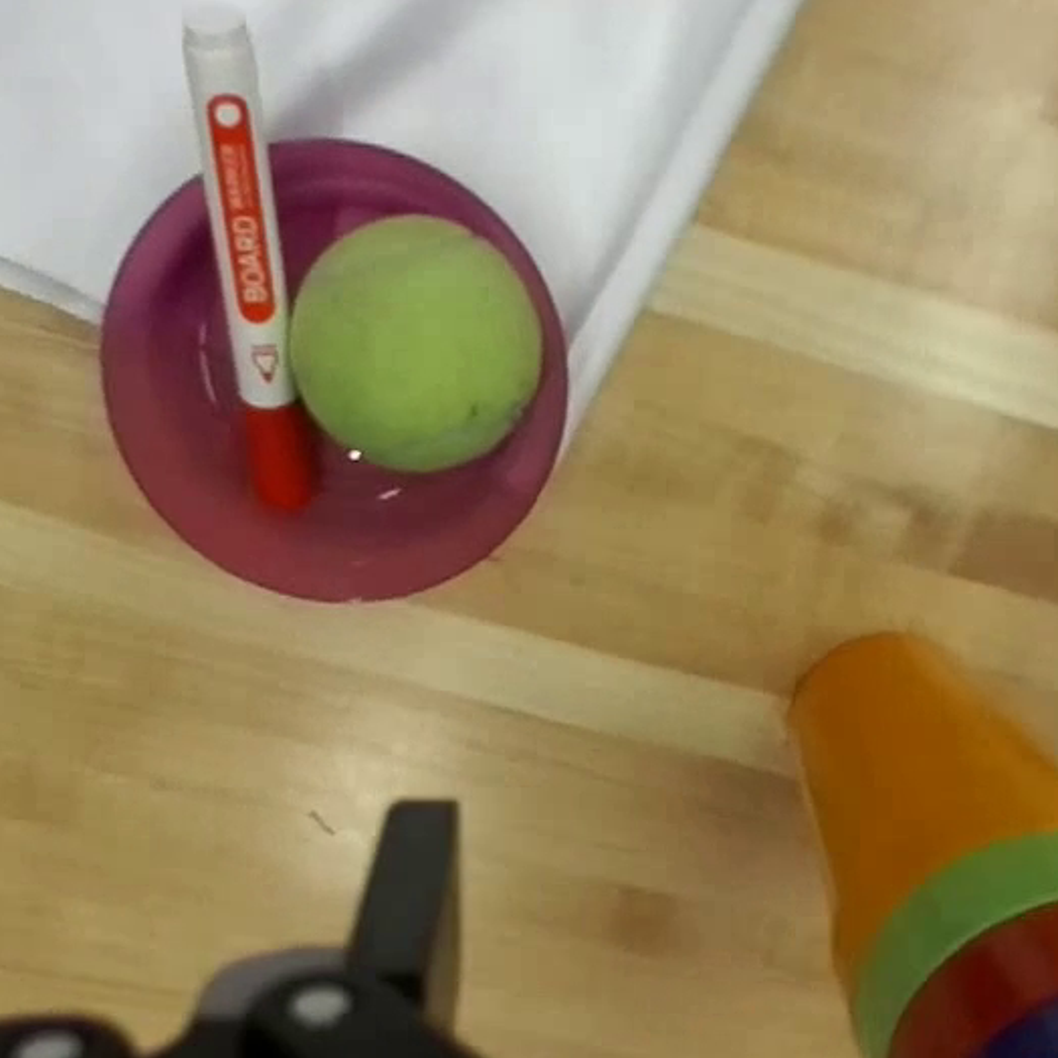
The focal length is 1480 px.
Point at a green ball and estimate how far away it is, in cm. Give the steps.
Location: (416, 346)
Edge pixels: (416, 217), (416, 471)
Apparent span = 471 - 217 = 254 px
Actual span ~ 6.2 cm
Depth = focal length * actual span / apparent span = 1480 * 6.2 / 254 = 36.1 cm
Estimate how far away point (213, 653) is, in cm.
45.2
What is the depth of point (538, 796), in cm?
47.5
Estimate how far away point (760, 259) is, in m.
0.418
